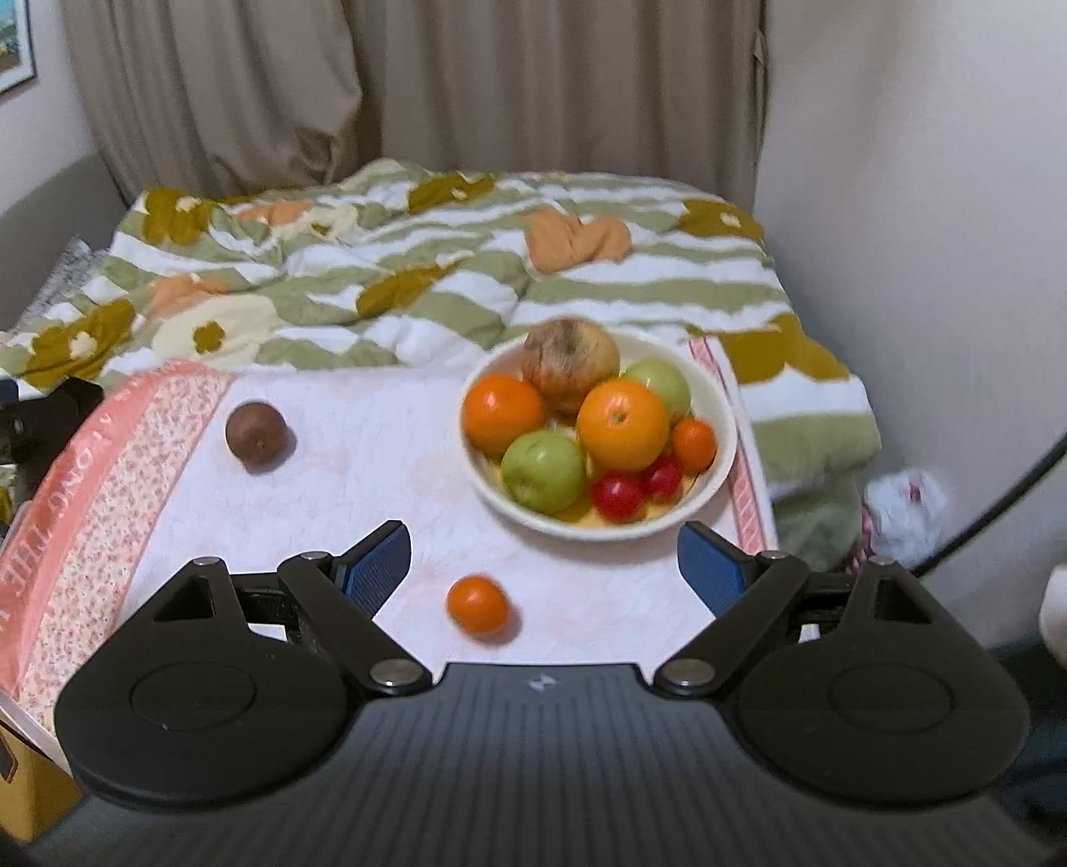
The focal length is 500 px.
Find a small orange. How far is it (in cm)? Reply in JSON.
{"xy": [501, 407], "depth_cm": 33.0}
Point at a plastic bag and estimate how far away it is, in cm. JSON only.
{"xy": [905, 504], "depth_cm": 59.7}
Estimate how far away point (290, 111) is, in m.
1.076
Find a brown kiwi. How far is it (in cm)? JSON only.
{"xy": [257, 431], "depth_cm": 34.2}
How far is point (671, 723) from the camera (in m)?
0.047
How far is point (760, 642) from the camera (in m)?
0.064
